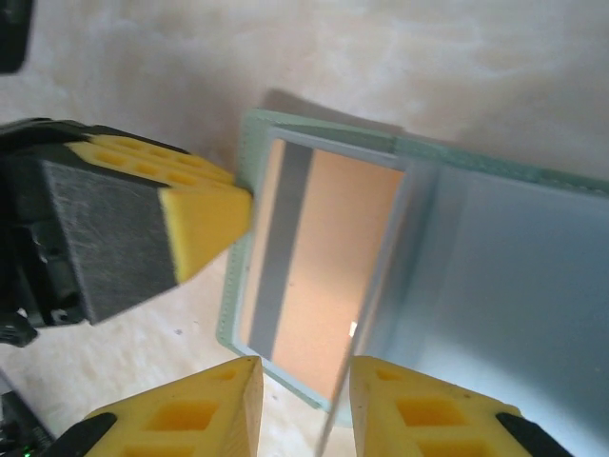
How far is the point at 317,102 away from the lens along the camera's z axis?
13.7 centimetres

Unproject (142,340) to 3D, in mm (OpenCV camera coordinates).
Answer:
(-100, 67, 230)

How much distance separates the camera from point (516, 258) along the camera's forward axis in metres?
0.100

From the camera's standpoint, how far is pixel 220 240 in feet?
0.456

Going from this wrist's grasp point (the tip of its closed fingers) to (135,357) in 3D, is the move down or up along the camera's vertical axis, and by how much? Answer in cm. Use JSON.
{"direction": "down", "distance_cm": 4.4}

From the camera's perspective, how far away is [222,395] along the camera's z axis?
7.0 cm

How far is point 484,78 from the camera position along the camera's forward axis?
10.4 cm

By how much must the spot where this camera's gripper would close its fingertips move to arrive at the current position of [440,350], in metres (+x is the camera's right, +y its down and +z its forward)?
(0.041, 0.001, 0.021)

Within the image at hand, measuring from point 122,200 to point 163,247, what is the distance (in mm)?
20

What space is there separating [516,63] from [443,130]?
25 mm

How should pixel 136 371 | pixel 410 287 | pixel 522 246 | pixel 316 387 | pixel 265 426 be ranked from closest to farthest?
pixel 522 246 → pixel 410 287 → pixel 316 387 → pixel 265 426 → pixel 136 371

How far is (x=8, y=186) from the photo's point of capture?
112mm

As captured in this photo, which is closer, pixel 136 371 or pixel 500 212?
pixel 500 212

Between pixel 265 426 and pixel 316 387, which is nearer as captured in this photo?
pixel 316 387

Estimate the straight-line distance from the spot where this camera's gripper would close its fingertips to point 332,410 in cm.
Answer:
6.4

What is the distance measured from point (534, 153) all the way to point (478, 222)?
0.075 ft

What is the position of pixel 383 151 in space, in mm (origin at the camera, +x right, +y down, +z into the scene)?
(25, -26, 121)

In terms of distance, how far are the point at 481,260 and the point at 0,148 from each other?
0.491 ft

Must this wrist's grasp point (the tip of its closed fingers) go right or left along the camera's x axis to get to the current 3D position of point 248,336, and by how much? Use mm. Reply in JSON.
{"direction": "left", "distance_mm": 25}

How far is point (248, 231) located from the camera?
15.6 centimetres

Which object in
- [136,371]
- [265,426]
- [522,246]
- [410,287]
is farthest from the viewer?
[136,371]

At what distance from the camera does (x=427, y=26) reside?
111 mm

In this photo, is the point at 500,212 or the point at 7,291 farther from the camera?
the point at 7,291

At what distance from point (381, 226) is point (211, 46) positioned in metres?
0.114

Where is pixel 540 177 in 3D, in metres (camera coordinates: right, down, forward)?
(0.063, -0.015, 0.099)

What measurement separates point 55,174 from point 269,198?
0.071 meters

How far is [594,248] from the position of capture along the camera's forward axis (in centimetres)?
9.0
